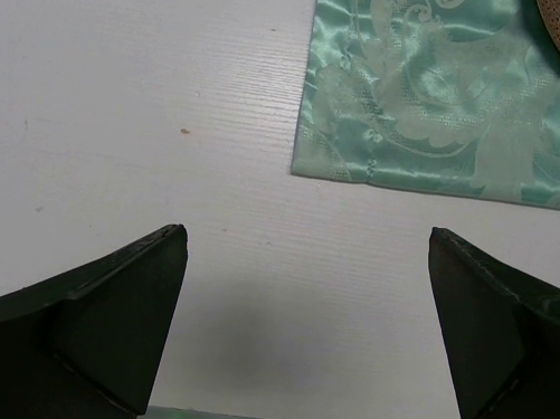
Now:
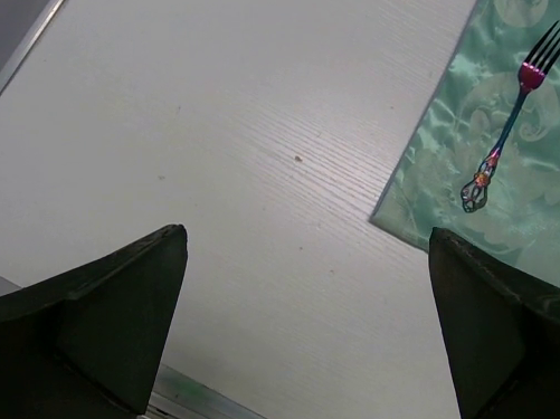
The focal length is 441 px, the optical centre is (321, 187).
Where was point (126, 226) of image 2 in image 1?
[23, 276]
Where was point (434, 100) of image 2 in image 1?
[319, 2]
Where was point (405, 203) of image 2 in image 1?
[323, 139]
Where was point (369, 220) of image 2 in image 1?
[290, 172]
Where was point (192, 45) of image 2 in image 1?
[9, 41]
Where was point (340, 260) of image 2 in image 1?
[273, 228]
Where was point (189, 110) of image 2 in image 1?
[38, 120]
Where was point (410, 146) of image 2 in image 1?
[309, 69]
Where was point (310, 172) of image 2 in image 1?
[204, 142]
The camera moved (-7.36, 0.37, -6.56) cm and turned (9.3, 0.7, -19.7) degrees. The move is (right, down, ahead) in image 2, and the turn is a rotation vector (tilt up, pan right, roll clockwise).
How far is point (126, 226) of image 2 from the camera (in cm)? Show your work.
In image 1: (23, 276)
Lens distortion: small
With the camera's turn undone = (23, 276) rotated by (-9.3, -0.7, 19.7) degrees = (-19, 240)
Disparity in x = -19 - 126 = -145 px
Pixels from centre = -19 - 321 = -340 px
Depth = (focal length · move right - pixels from centre · move ahead) / disparity = (441 · (-7.36) - (-340) · (-6.56)) / (-145) = (-3245.76 - 2230.4) / (-145) = -5476.16 / (-145) = 37.8 cm
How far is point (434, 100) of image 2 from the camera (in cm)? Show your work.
In image 1: (319, 2)
Lens distortion: small
With the camera's turn undone = (319, 2) rotated by (-9.3, -0.7, 19.7) degrees = (361, 89)
Disparity in x = 361 - 434 = -73 px
Pixels from centre = 361 - 321 = 40 px
Depth = (focal length · move right - pixels from centre · move ahead) / disparity = (441 · (-7.36) - 40 · (-6.56)) / (-73) = (-3245.76 - (-262.4)) / (-73) = -2983.36 / (-73) = 40.9 cm
